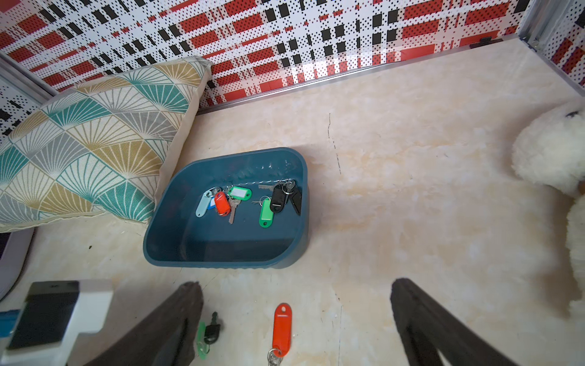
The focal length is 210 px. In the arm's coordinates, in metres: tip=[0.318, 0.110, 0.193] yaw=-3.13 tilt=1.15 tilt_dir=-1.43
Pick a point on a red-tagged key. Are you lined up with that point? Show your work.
Red-tagged key: pixel (222, 205)
Spot straight below the gripper: (341, 330)
Error right in the image ≈ -0.185 m
Error up in the image ≈ 0.175 m
Image right, in the arm's axes = (cos(yaw), sin(yaw)) = (cos(-3.13), sin(-3.13)) = (-1.000, -0.012)
Image up, in the arm's axes = (-sin(yaw), cos(yaw)) = (0.012, -1.000)
Move = error right × image right + error up × image up = -0.185 × (-1.000, -0.012) + 0.175 × (0.012, -1.000) = (0.187, -0.173) m
Goal = tip + move = (0.318, 0.110) + (0.187, -0.173) = (0.505, -0.063) m
Distance to move = √(0.187² + (-0.173)²) = 0.255 m
Lined up (within 0.02 m)? 0.255 ≥ 0.02, so no
